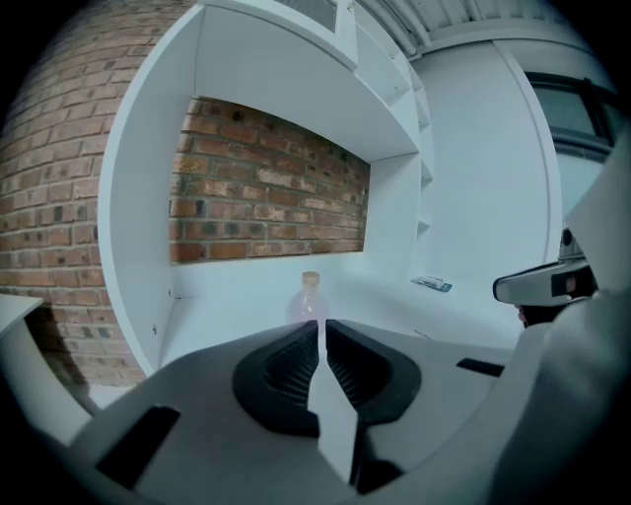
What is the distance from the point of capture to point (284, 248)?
0.510 metres

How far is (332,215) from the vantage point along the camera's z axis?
2.040 ft

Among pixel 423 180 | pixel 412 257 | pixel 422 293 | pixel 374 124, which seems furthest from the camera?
pixel 423 180

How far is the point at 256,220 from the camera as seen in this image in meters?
0.434

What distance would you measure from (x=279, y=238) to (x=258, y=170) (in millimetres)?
227

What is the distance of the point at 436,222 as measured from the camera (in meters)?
0.623

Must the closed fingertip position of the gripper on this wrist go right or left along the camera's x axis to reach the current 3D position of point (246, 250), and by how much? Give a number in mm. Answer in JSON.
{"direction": "left", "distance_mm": 221}

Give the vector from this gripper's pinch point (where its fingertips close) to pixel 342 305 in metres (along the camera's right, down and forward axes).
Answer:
(0.055, 0.080, 0.240)

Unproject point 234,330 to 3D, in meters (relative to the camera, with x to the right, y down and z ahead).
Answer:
(-0.140, 0.136, 0.216)

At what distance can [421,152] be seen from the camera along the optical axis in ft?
1.430

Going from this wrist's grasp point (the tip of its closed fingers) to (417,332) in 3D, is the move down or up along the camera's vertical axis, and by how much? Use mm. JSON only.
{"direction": "down", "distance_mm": 107}

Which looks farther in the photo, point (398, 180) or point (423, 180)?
point (423, 180)

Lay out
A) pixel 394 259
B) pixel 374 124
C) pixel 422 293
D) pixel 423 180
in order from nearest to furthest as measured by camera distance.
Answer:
pixel 374 124
pixel 422 293
pixel 394 259
pixel 423 180

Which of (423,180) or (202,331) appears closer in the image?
(202,331)

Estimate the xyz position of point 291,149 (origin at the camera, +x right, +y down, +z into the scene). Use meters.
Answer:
(-0.087, -0.349, 0.451)

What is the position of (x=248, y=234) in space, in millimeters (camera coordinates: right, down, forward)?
(-205, -50, 427)

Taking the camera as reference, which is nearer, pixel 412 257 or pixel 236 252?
pixel 236 252

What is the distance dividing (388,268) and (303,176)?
19.30 inches

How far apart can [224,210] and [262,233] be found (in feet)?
0.438

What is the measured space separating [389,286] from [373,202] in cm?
36.1

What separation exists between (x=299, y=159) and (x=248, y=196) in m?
0.227

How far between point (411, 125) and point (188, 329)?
2.756 feet

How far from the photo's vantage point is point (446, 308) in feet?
1.048

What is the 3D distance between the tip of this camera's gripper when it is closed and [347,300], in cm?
28.6

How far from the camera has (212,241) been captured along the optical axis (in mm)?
365

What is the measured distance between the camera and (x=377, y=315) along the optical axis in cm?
30.5

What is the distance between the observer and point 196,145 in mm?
281
